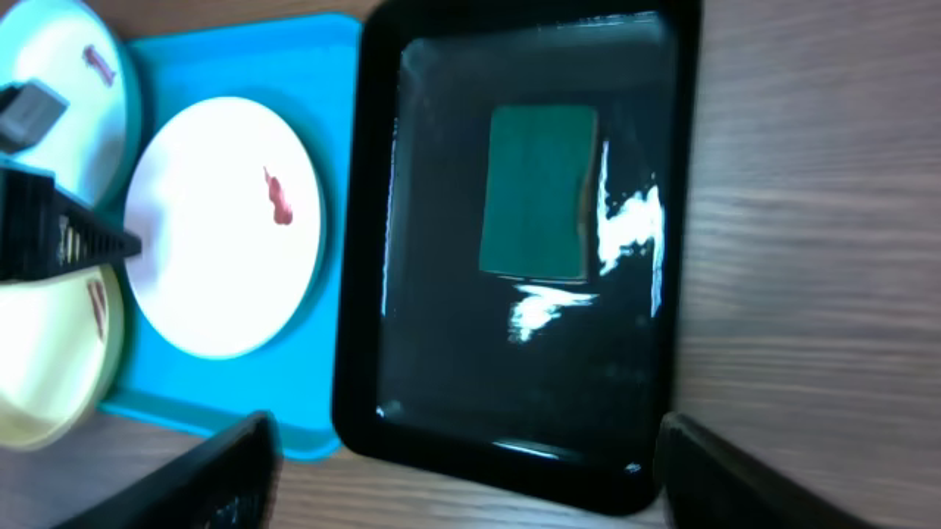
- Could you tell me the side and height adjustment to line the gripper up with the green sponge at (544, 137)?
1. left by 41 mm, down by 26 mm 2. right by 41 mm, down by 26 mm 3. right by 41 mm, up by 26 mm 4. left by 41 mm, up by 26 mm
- 3
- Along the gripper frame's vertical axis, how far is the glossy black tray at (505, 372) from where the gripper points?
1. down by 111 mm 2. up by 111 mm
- 1
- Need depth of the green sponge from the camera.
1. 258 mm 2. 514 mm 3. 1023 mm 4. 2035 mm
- 1
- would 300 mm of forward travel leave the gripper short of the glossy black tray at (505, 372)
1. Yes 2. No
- 2
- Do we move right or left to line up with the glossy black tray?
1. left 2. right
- 2
